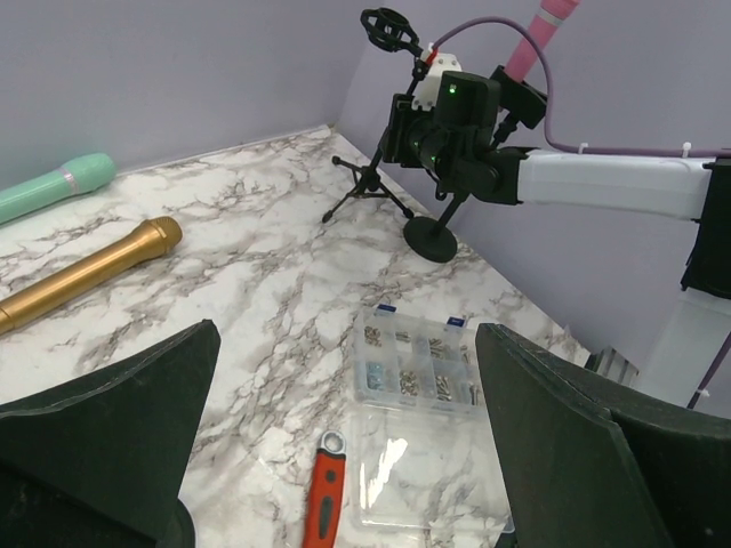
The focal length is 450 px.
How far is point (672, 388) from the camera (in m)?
0.49
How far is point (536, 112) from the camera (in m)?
0.65
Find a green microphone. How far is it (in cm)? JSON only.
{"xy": [85, 174], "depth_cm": 58.2}
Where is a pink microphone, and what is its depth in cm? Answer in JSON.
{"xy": [539, 31], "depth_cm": 58.7}
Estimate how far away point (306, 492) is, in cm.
47.1
